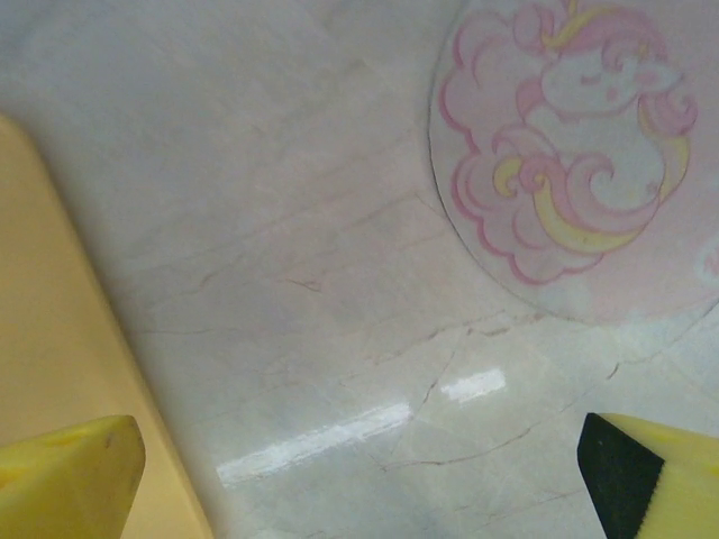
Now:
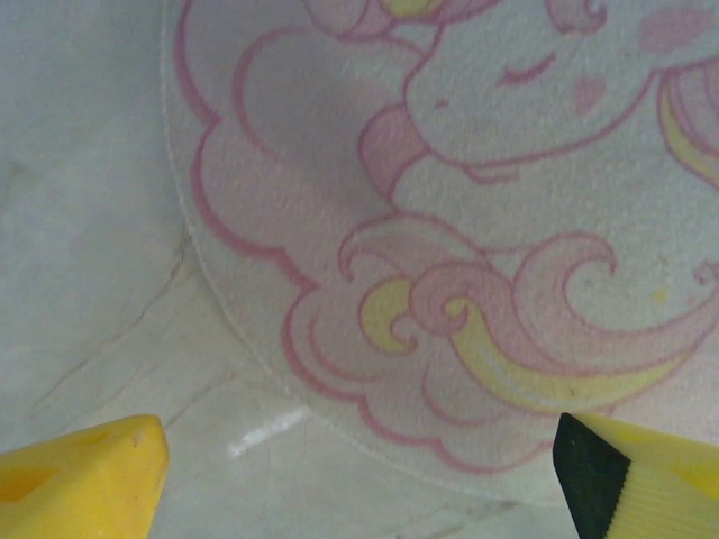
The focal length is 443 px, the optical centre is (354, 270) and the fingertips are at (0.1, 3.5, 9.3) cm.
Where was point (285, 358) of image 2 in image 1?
[450, 187]
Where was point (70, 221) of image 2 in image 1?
[371, 93]
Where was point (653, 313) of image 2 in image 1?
[627, 204]
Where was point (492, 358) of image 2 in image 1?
[550, 211]
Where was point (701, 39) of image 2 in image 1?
[656, 84]
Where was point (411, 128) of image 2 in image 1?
[540, 90]
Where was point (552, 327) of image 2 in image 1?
[581, 200]
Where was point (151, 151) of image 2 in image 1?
[427, 72]
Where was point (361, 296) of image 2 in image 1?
[497, 162]
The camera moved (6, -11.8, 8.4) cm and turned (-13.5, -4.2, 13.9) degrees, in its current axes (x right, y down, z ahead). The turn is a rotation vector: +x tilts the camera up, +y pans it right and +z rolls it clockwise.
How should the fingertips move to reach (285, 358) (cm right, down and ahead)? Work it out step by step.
Same point in image 1: (450, 187)
Lens distortion: small
Corrected for the turn = (450, 187) rotated by (13.5, 4.2, -13.9) degrees = (455, 42)
Disparity in y = 42 - 358 = -316 px
Pixels from centre = 42 - 270 = -228 px
Depth = (focal length * move down - pixels from centre * move ahead) / disparity = (443 * (-11.8) - (-228) * 8.4) / (-316) = (-5227.4 - (-1915.2)) / (-316) = -3312.2 / (-316) = 10.5 cm
Right of the camera = (x - centre x) * depth / focal length = (285 - 354) * 10.5 / 443 = -1.6 cm
Down from the camera = (y - centre y) * depth / focal length = (358 - 270) * 10.5 / 443 = 2.1 cm
From the fingertips = (right, down, depth) - fingertips = (-1.6, 2.1, 10.5) - (0.1, 3.5, 9.3) = (-1.7, -1.4, 1.2) cm
Between the fingers? no
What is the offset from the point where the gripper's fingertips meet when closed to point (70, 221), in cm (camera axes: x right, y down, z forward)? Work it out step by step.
Same point in image 1: (371, 93)
Lens distortion: small
Corrected for the turn = (371, 93) rotated by (13.5, 4.2, -13.9) degrees = (345, -46)
Disparity in x = 345 - 70 = 275 px
Pixels from centre = 345 - 354 = -9 px
Depth = (focal length * move right - pixels from centre * move ahead) / disparity = (443 * 6 - (-9) * 8.4) / 275 = (2658 - (-75.6)) / 275 = 2733.6 / 275 = 9.9 cm
Right of the camera = (x - centre x) * depth / focal length = (70 - 354) * 9.9 / 443 = -6.3 cm
Down from the camera = (y - centre y) * depth / focal length = (221 - 270) * 9.9 / 443 = -1.1 cm
From the fingertips = (right, down, depth) - fingertips = (-6.3, -1.1, 9.9) - (0.1, 3.5, 9.3) = (-6.4, -4.6, 0.6) cm
Between the fingers? no
